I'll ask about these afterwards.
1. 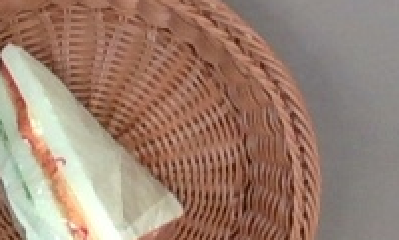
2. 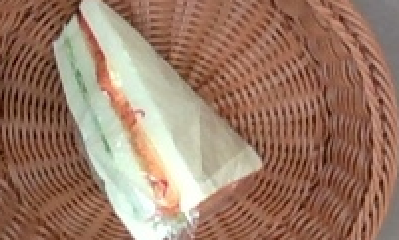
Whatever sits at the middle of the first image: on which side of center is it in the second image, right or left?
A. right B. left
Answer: A
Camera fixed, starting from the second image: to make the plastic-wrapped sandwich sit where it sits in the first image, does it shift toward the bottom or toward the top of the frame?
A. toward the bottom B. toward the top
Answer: A
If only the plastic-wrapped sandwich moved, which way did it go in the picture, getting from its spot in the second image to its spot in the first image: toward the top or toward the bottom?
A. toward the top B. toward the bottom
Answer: B
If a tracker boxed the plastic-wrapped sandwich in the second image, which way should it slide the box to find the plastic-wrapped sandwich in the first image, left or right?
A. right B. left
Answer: B
